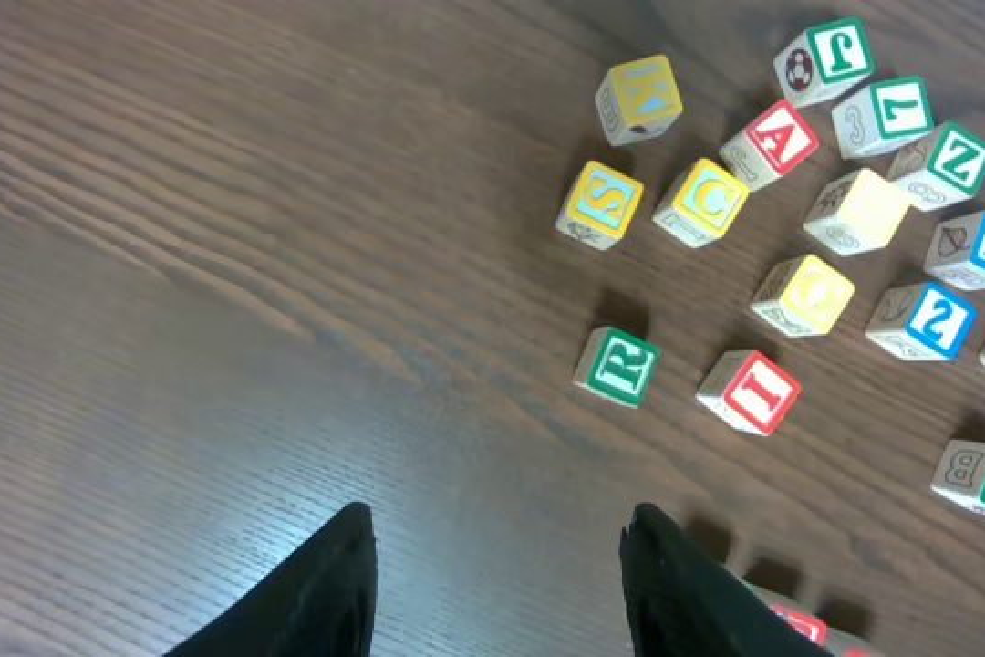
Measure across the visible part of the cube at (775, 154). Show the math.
True span ≈ 3.0 cm
Edges: (750, 124), (790, 172)
Apparent span = √((790 − 750)² + (172 − 124)²) = 62 px
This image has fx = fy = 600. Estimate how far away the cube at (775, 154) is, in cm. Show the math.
Depth = focal length × true span ÷ apparent span = 600 × 3.0 ÷ 62 = 29.0 cm
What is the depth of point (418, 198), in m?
0.303
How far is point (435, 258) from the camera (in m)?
0.302
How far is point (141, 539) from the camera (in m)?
0.284
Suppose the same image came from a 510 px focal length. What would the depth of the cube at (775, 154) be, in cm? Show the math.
Depth = focal length × true span ÷ apparent span = 510 × 3.0 ÷ 62 = 24.7 cm
